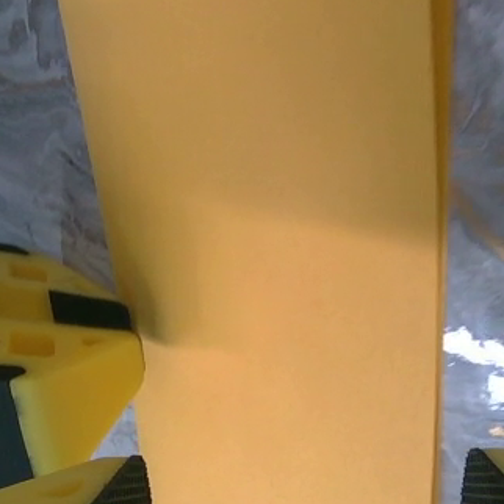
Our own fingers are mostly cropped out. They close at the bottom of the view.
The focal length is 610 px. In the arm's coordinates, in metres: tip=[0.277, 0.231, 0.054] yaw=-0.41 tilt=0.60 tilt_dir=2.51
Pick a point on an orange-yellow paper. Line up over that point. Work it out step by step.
Orange-yellow paper: at (251, 13)
Going straight down, the gripper lands at: (416, 366)
Offset right in the image ~ -0.037 m
Offset up in the image ~ 0.070 m
Image right, in the arm's axes = (cos(yaw), sin(yaw)) = (cos(-0.41), sin(-0.41)) = (0.917, -0.399)
Image up, in the arm's axes = (-sin(yaw), cos(yaw)) = (0.399, 0.917)
Move = offset right * image right + offset up * image up = -0.037 * (0.917, -0.399) + 0.070 * (0.399, 0.917) = (-0.006, 0.079) m
New position = tip + move = (0.277, 0.231) + (-0.006, 0.079) = (0.271, 0.310) m
Distance to move = sqrt((-0.006)**2 + 0.079**2) = 0.079 m
Lined up before moving (within 0.02 m)? 0.079 >= 0.02, so no
